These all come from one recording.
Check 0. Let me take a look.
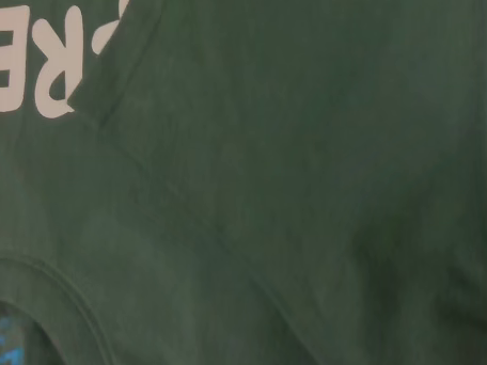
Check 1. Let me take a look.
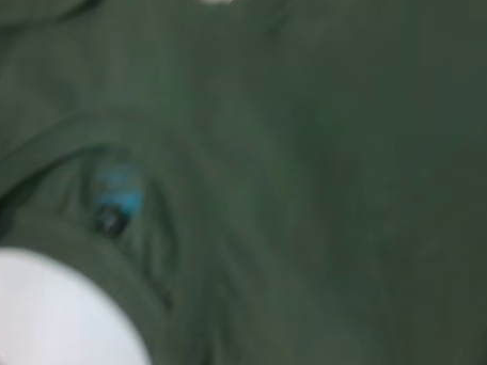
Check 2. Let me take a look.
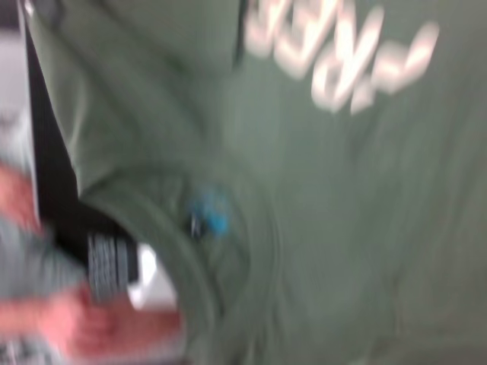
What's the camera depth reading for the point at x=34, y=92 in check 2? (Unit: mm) About 673 mm
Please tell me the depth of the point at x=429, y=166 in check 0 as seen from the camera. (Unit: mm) About 195 mm
